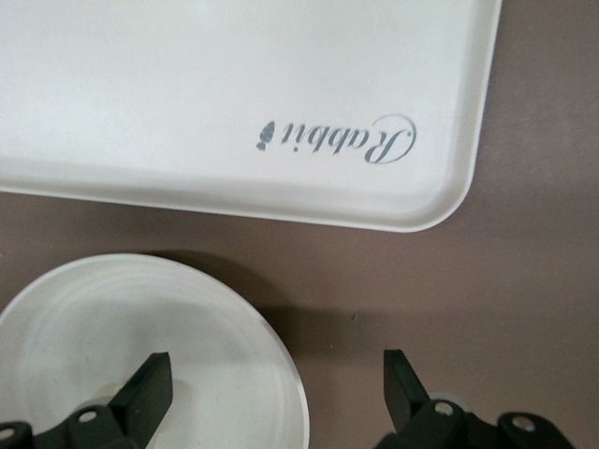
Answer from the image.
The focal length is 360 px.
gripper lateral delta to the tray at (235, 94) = 0.026 metres left
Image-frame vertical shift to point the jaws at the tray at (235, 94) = up
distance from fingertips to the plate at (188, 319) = 0.079 metres
